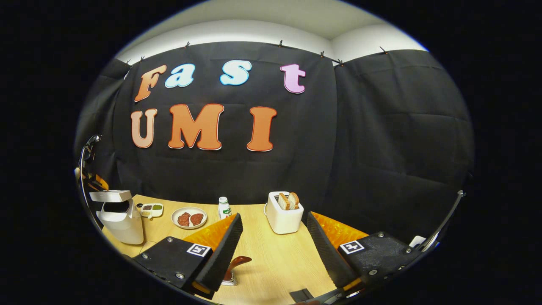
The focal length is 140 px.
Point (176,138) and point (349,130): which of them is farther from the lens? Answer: Looks like point (349,130).
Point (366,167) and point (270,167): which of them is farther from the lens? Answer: Looks like point (270,167).
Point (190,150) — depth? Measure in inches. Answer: Its depth is about 29.0 inches.
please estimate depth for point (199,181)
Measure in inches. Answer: 31.1 inches from the camera.
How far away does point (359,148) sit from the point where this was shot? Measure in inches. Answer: Roughly 28.8 inches from the viewpoint.
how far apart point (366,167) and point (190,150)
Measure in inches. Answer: My estimate is 42.9 inches.
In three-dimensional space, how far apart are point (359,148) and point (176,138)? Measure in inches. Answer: It's about 45.8 inches.
